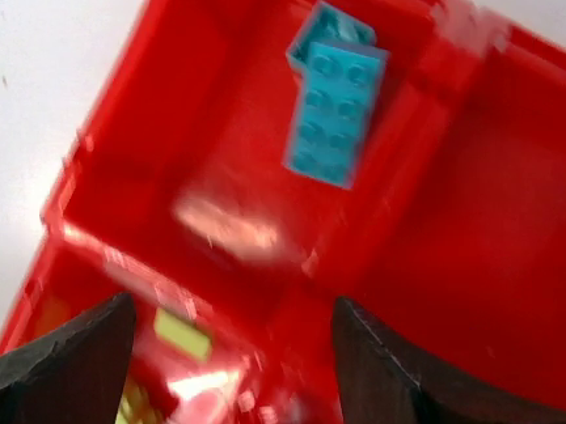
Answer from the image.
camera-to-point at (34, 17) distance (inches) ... 12.0
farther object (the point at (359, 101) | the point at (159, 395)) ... point at (159, 395)
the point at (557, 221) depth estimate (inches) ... 10.4
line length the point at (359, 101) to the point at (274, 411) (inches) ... 5.6
